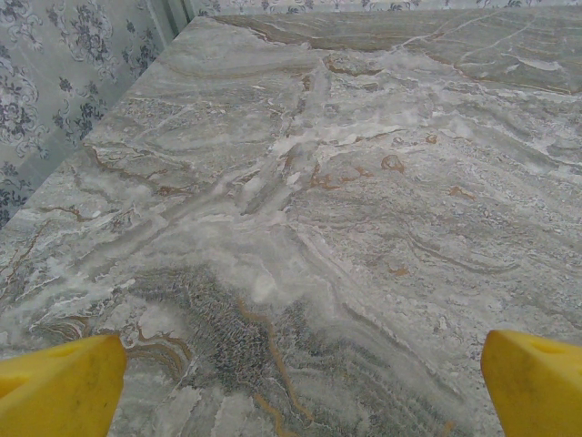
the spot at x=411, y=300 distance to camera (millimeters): 161
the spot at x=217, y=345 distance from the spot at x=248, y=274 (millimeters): 37
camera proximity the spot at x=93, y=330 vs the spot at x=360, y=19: spot at x=93, y=330
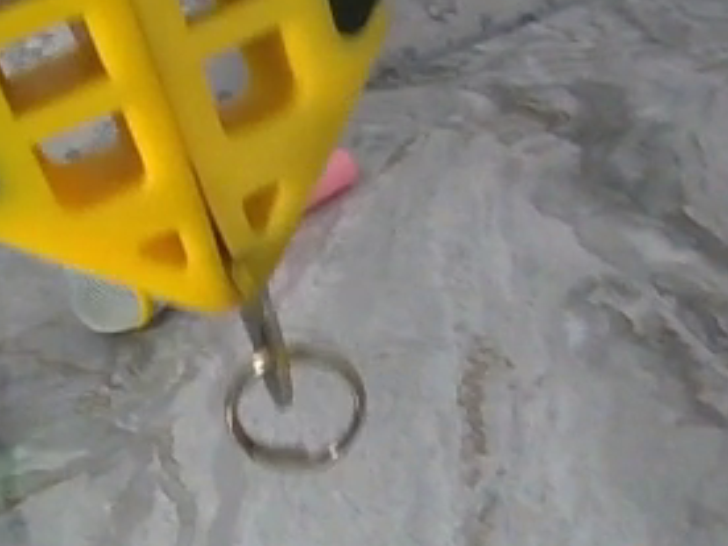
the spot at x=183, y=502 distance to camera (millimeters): 397
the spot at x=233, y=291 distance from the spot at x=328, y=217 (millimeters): 456
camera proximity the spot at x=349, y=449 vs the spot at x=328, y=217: spot at x=349, y=449
